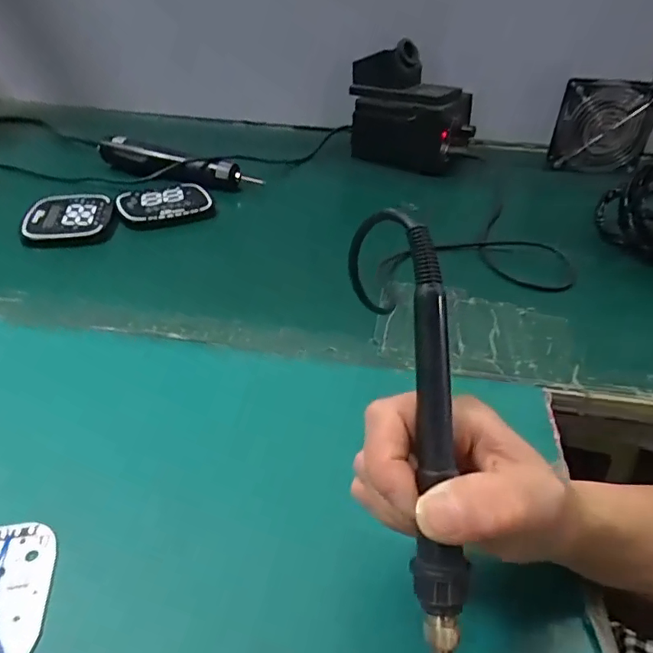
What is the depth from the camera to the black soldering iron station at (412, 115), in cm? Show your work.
Edge pixels: (409, 39), (409, 170)
Real size parallel to the image plane ~ 18.8 cm
Size in pixels = 170 - 39 = 131 px
Focal length ~ 510 px
Distance = focal length * real size / size in pixels = 510 * 18.8 / 131 = 73.2 cm
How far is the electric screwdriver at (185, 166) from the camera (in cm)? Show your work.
Edge pixels: (98, 146), (264, 185)
Real size parallel to the image plane ~ 22.4 cm
Size in pixels = sqrt((264 - 98)**2 + (185 - 146)**2) = 171 px
Distance = focal length * real size / size in pixels = 510 * 22.4 / 171 = 66.8 cm
